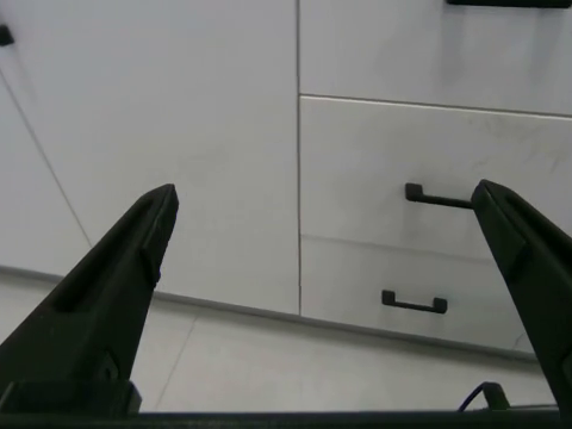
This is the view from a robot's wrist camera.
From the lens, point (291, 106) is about 17.0 inches away.
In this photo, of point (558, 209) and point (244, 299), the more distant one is point (244, 299).
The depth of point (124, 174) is 21.8 inches.
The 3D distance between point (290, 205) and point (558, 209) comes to 12.6 inches.
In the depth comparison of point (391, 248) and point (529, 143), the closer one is point (529, 143).
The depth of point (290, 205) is 20.6 inches.
